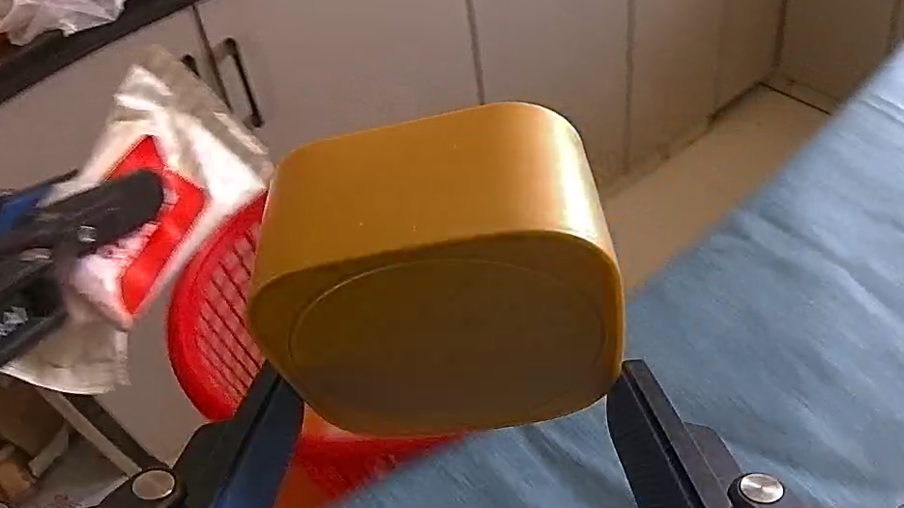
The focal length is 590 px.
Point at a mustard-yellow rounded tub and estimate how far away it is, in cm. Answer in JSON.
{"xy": [435, 262], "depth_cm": 8.2}
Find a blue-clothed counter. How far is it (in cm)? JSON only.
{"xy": [899, 368], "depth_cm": 18.9}
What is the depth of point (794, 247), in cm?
24.8
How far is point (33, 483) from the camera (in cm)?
84.2
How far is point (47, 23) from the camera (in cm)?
50.9
